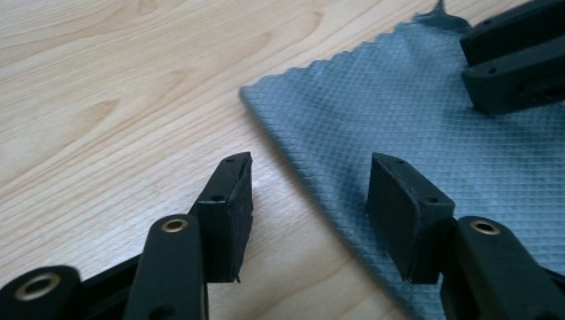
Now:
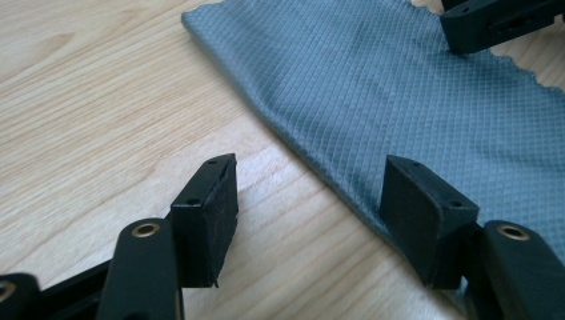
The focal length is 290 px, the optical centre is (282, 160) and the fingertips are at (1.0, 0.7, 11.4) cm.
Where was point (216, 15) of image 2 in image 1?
[280, 91]
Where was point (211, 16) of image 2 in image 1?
[274, 93]
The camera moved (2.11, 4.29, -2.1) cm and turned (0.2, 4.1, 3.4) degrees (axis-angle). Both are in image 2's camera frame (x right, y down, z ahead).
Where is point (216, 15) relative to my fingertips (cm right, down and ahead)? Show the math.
Match in image 1: (280, 91)
Lens distortion: small
Without the rotation = (280, 91) rotated by (-0.2, -4.1, -3.4) degrees = (255, 93)
Shift in y = 93 - 15 = 78 px
Pixels from centre = 93 - 160 = -67 px
Depth = (focal length * move down - pixels from centre * move ahead) / shift = (290 * 4.29 - (-67) * (-2.1)) / 78 = (1244.1 - 140.7) / 78 = 1103.4 / 78 = 14.1 cm
Right of the camera = (x - centre x) * depth / focal length = (216 - 282) * 14.1 / 290 = -3.2 cm
Down from the camera = (y - centre y) * depth / focal length = (15 - 160) * 14.1 / 290 = -7.0 cm
From the fingertips = (right, down, depth) - fingertips = (-3.2, -7.0, 14.1) - (1.0, 0.7, 11.4) = (-4.2, -7.7, 2.7) cm
Is that point where the fingertips would close? no
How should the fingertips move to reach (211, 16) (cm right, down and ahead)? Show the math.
Match in image 1: (274, 93)
Lens distortion: small
Without the rotation = (274, 93) rotated by (-0.2, -4.1, -3.4) degrees = (249, 95)
Shift in y = 95 - 16 = 79 px
Pixels from centre = 95 - 160 = -65 px
Depth = (focal length * move down - pixels from centre * move ahead) / shift = (290 * 4.29 - (-65) * (-2.1)) / 79 = (1244.1 - 136.5) / 79 = 1107.6 / 79 = 14.0 cm
Right of the camera = (x - centre x) * depth / focal length = (211 - 282) * 14.0 / 290 = -3.4 cm
Down from the camera = (y - centre y) * depth / focal length = (16 - 160) * 14.0 / 290 = -7.0 cm
From the fingertips = (right, down, depth) - fingertips = (-3.4, -7.0, 14.0) - (1.0, 0.7, 11.4) = (-4.4, -7.7, 2.6) cm
Is that point where the fingertips would close? no
